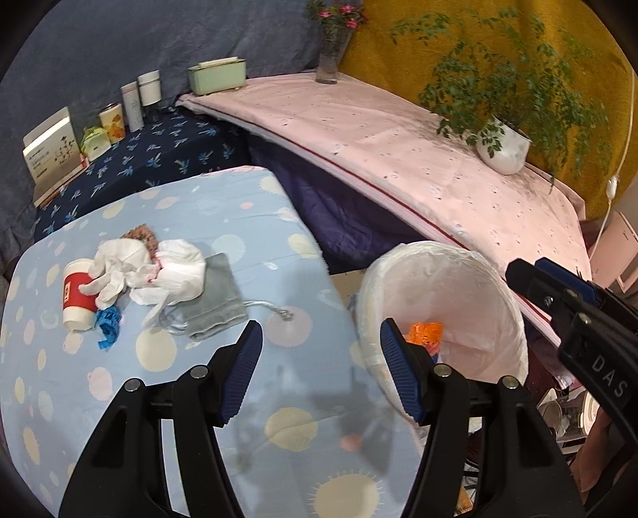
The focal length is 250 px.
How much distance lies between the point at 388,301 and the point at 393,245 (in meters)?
0.29

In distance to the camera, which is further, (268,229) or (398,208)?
(398,208)

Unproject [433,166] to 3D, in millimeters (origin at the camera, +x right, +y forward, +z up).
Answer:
(237, 447, 192)

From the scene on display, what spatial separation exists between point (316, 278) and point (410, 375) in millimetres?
215

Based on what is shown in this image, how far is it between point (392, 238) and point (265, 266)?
0.43 metres

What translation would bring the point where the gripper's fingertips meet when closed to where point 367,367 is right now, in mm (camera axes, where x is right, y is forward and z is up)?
(48, 95, -75)

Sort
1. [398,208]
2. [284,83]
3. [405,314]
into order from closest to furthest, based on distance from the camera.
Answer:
[398,208]
[405,314]
[284,83]

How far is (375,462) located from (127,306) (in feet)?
1.06

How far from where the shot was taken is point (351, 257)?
0.76 metres

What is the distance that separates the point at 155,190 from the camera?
1.184 ft

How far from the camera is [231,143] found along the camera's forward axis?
67.0 cm

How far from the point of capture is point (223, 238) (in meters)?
0.31

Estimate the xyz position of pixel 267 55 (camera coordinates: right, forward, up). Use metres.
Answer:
(-0.224, 0.770, 0.876)

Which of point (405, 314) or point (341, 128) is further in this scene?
point (341, 128)

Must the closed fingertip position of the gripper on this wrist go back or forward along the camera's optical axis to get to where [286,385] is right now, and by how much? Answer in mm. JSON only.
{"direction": "forward", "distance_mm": 78}

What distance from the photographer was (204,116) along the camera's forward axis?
0.67m

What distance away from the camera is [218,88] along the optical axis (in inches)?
25.11

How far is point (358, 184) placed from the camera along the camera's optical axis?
1.294 ft

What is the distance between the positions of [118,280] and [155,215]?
0.475 ft

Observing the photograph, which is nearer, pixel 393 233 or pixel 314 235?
pixel 393 233

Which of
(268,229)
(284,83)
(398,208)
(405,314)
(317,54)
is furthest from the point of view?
(317,54)

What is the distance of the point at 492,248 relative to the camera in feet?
1.02

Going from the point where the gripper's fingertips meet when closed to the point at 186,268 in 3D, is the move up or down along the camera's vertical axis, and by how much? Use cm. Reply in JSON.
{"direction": "up", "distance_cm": 2.3}

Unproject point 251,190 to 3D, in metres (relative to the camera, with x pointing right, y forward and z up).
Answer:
(-0.112, 0.378, 0.111)

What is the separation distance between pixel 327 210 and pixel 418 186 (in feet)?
1.25

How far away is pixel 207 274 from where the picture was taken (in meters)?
0.26

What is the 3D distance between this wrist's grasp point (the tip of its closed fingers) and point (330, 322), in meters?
0.13
